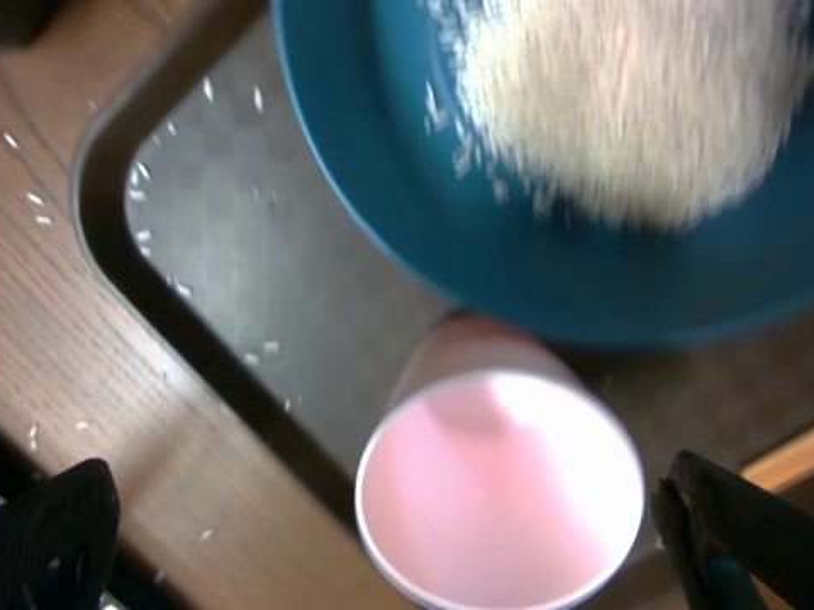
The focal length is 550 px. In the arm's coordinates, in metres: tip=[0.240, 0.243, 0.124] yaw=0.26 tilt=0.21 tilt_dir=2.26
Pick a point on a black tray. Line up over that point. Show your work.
Black tray: pixel (245, 268)
Spot straight below the gripper: (408, 311)
Offset right in the picture ~ -0.067 m
Offset up in the picture ~ 0.017 m
Picture right, in the arm's axes = (cos(yaw), sin(yaw)) = (cos(0.26), sin(0.26)) = (0.966, 0.257)
Picture up, in the arm's axes = (-sin(yaw), cos(yaw)) = (-0.257, 0.966)
Move = offset right * picture right + offset up * picture up = -0.067 * (0.966, 0.257) + 0.017 * (-0.257, 0.966) = (-0.069, -0.001) m
New position = tip + move = (0.240, 0.243) + (-0.069, -0.001) = (0.171, 0.242) m
Length of the move = sqrt((-0.069)**2 + (-0.001)**2) = 0.069 m
Lined up already (within 0.02 m)? 0.069 >= 0.02, so no
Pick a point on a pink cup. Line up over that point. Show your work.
Pink cup: pixel (502, 475)
Spot straight below the gripper: (408, 311)
Offset right in the picture ~ 0.035 m
Offset up in the picture ~ -0.048 m
Picture right, in the arm's axes = (cos(yaw), sin(yaw)) = (cos(0.26), sin(0.26)) = (0.966, 0.257)
Picture up, in the arm's axes = (-sin(yaw), cos(yaw)) = (-0.257, 0.966)
Move = offset right * picture right + offset up * picture up = 0.035 * (0.966, 0.257) + (-0.048) * (-0.257, 0.966) = (0.046, -0.037) m
New position = tip + move = (0.240, 0.243) + (0.046, -0.037) = (0.286, 0.206) m
Length of the move = sqrt(0.046**2 + (-0.037)**2) = 0.059 m
Lined up already (within 0.02 m)? 0.059 >= 0.02, so no
